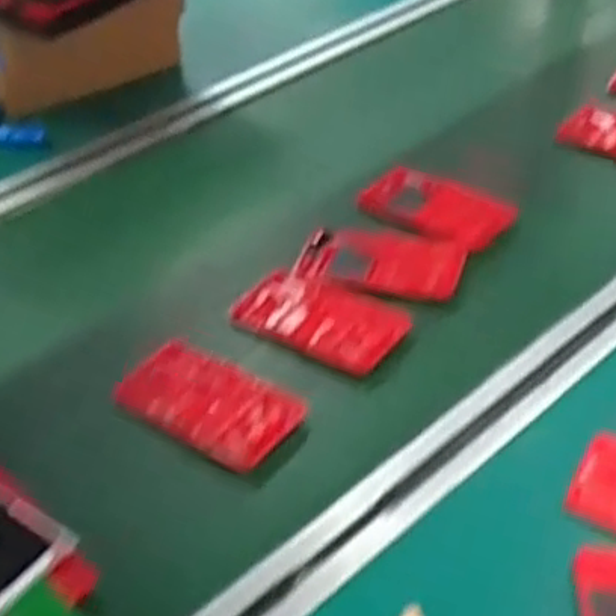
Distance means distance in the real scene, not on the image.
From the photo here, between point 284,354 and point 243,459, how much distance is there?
0.101m

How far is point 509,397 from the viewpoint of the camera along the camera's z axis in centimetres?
60.5

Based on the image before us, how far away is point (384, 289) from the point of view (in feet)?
2.259

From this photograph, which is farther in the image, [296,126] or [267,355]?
[296,126]

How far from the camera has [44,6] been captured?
743 millimetres

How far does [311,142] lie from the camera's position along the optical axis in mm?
883

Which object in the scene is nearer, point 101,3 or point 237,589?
point 237,589

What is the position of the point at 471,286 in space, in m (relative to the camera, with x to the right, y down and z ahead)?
(0.119, -0.016, 0.691)

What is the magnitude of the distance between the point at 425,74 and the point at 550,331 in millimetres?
386

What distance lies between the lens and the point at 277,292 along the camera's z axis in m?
0.696

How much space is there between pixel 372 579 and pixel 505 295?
0.825 ft

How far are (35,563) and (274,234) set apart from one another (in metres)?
0.438

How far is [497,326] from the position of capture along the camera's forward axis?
66.4 cm

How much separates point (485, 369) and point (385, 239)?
147 mm

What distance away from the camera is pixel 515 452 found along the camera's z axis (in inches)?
22.67

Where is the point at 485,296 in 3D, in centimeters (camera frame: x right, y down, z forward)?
(12.7, -0.8, 68.2)

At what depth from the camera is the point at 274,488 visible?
568mm

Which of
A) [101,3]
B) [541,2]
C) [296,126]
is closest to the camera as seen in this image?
[101,3]

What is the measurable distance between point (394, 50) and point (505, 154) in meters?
0.224

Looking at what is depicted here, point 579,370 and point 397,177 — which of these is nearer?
point 579,370

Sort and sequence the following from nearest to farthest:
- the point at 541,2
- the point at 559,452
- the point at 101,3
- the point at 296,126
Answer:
the point at 559,452
the point at 101,3
the point at 296,126
the point at 541,2

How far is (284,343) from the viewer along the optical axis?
2.170 feet

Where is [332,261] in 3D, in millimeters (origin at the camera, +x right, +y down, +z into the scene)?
(19, -35, 714)
